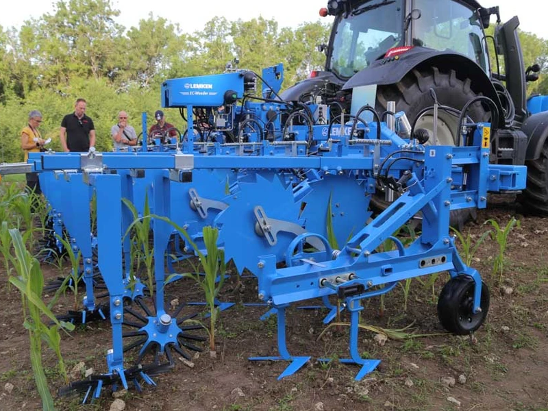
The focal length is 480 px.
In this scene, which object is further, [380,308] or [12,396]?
[380,308]

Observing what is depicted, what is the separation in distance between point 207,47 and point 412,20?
29817mm

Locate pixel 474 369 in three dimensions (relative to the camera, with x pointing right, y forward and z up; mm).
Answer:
(929, 2267, -762)

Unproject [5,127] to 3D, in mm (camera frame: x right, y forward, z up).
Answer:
(-7582, 13486, 2197)

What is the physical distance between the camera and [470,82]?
15.1ft

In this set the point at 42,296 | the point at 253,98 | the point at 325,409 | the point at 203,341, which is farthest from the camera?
the point at 253,98

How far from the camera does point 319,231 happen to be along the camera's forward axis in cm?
294

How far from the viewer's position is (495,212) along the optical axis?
558 centimetres

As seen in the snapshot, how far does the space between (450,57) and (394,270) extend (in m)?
2.76

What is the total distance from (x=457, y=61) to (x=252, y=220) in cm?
315

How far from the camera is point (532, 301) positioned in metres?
3.06

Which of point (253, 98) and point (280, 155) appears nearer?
point (280, 155)

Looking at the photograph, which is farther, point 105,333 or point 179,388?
point 105,333

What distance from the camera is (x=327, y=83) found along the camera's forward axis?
5518mm

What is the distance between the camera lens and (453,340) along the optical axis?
2529 mm

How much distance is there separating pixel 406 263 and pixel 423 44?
10.00 ft

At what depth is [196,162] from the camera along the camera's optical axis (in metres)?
2.13

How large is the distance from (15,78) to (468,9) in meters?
26.4

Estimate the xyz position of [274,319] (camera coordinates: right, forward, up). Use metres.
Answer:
(0.00, 2.80, -0.66)

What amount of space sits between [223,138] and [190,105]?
644 mm

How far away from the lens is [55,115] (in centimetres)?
1552

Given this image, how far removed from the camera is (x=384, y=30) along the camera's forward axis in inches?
197

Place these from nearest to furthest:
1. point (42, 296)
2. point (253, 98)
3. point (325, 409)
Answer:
point (325, 409) → point (42, 296) → point (253, 98)
